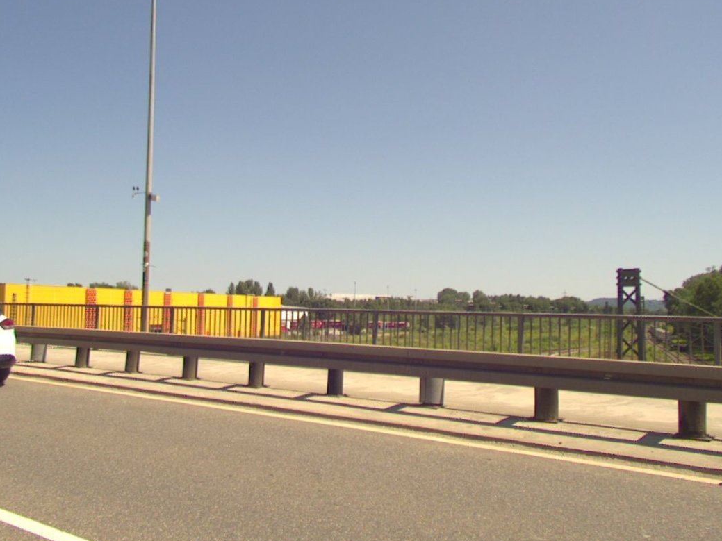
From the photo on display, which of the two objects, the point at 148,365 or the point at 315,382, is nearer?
the point at 315,382

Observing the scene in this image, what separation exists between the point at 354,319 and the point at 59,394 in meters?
4.78

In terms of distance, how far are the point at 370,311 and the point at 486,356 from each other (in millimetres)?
4496

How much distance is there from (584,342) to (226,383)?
4977mm

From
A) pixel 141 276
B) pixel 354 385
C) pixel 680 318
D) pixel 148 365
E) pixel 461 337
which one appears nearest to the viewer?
pixel 680 318

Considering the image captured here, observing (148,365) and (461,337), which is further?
(148,365)

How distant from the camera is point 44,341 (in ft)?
37.8

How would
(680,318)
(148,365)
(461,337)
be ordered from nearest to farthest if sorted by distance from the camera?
(680,318) < (461,337) < (148,365)

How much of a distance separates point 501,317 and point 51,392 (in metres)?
6.52

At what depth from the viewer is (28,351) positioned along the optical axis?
374 inches

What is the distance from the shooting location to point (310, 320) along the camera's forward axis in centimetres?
1222

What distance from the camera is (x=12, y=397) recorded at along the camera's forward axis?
901 centimetres

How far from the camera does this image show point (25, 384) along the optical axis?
1007 centimetres

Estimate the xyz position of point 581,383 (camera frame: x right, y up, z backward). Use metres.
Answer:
(2.03, -1.01, -6.59)

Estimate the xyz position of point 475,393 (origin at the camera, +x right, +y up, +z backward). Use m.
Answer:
(1.45, -1.52, -8.97)

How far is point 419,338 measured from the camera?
10956mm

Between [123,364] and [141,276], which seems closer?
[123,364]

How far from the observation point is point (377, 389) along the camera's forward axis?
9.34 metres

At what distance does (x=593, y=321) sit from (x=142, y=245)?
9759 mm

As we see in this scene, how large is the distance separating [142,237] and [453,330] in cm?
778

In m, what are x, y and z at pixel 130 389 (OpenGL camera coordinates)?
(-3.23, -1.63, -9.50)

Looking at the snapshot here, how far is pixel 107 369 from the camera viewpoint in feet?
37.7

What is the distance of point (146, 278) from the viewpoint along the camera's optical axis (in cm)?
1511
